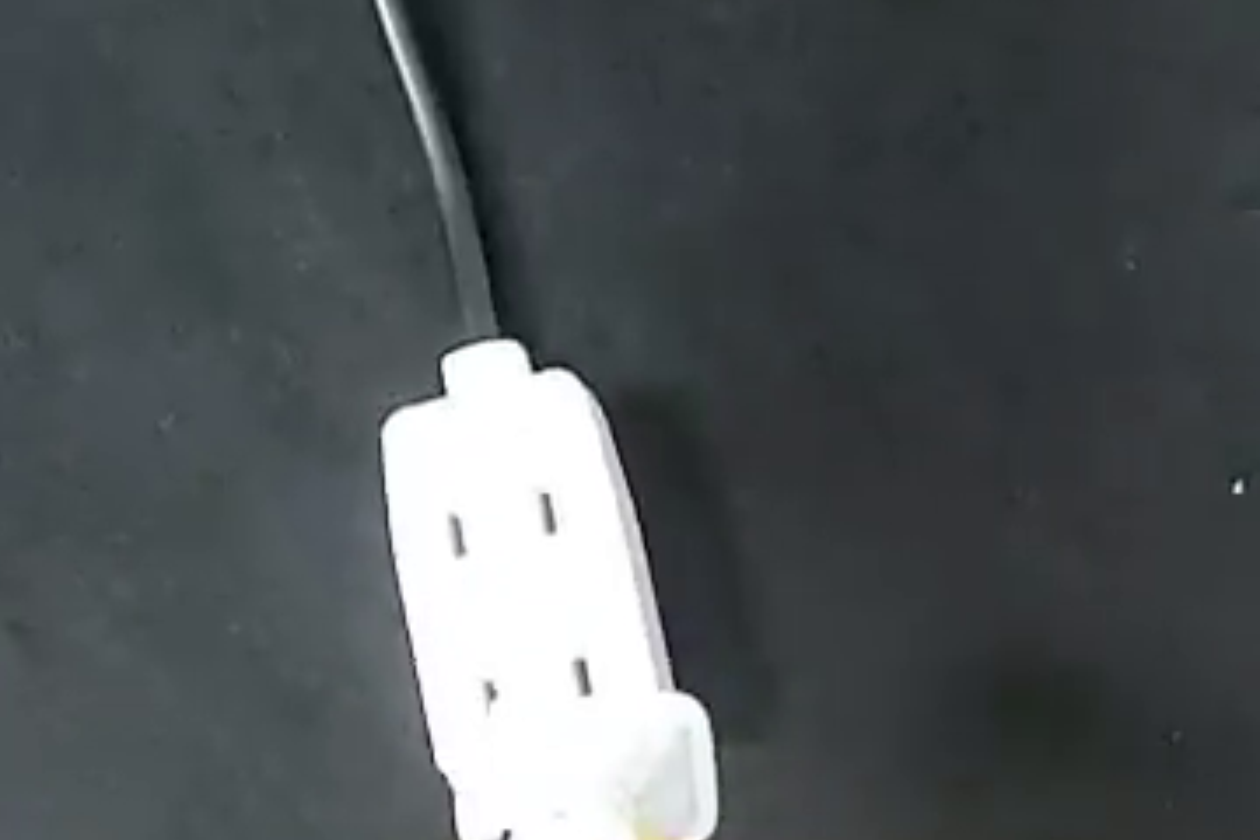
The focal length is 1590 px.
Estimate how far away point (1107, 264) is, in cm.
21.7
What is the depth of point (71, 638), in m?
0.24
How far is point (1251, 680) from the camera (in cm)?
21.1
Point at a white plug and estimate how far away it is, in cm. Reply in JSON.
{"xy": [568, 747], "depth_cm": 14.5}
